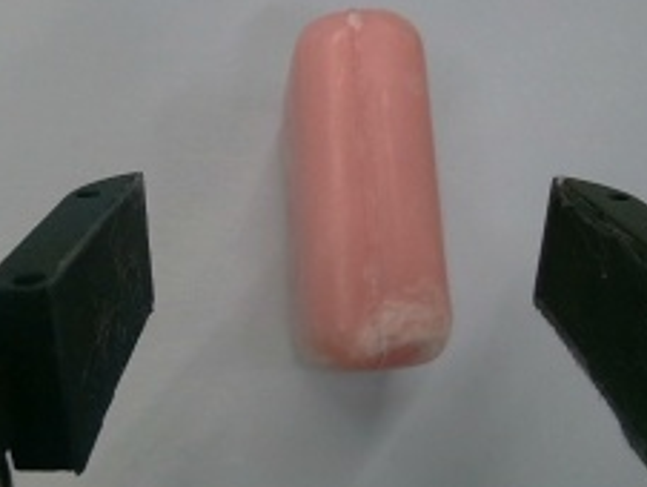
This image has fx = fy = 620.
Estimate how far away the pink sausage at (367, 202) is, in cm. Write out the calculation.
Physical size: about 7.5 cm
Endpoints: (358, 11), (375, 366)
Size in pixels = sqrt((375 - 358)^2 + (366 - 11)^2) = 355 px
Distance from the camera = focal length * physical size / size in pixels = 620 * 7.5 / 355 = 13.1 cm
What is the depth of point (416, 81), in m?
0.133
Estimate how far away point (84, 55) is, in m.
0.182
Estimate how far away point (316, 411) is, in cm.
16.8
